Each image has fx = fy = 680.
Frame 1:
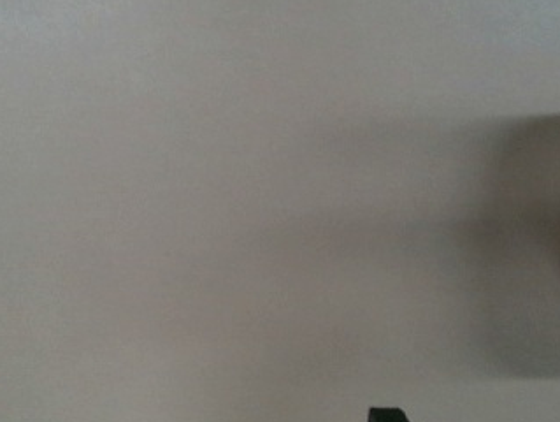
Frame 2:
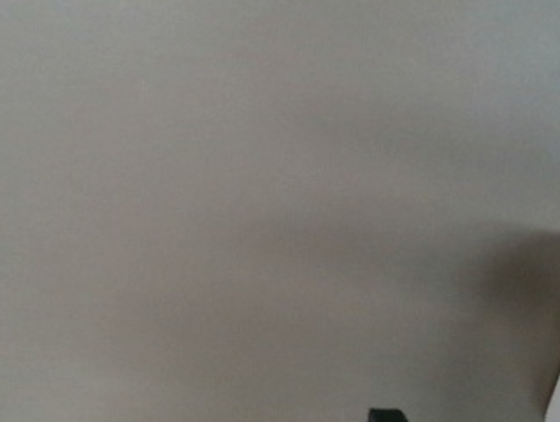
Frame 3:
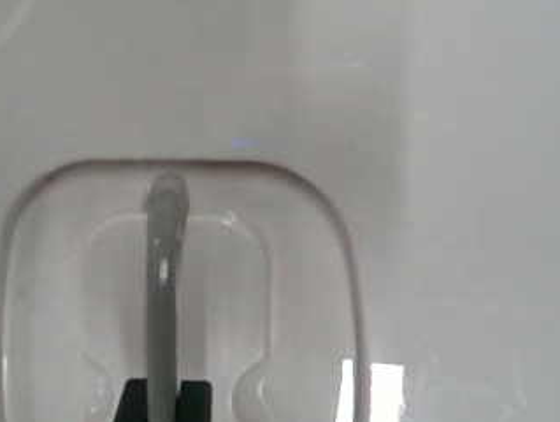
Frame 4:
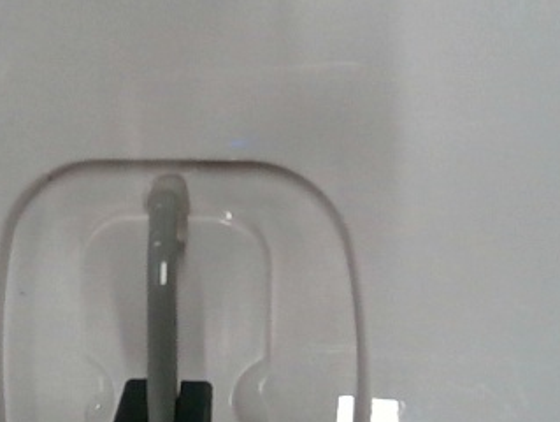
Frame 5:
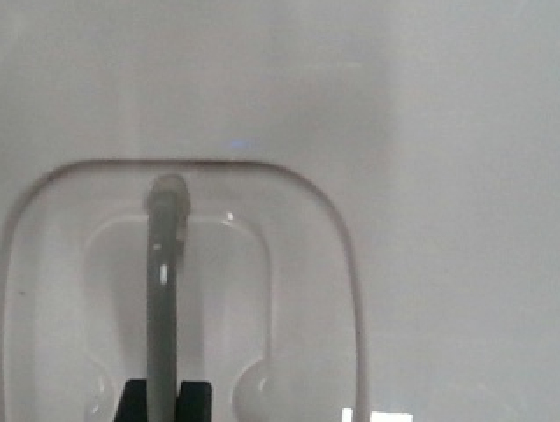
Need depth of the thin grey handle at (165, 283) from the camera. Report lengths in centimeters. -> 16.4
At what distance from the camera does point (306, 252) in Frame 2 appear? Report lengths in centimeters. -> 59.7
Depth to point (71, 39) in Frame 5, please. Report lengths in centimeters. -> 16.0
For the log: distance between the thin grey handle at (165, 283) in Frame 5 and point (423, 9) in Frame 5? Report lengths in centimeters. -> 8.9
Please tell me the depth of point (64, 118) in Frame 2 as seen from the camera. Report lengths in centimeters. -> 55.1
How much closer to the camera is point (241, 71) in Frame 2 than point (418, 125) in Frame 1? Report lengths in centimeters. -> 8.4
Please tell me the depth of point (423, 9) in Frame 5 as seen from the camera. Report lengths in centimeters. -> 16.1
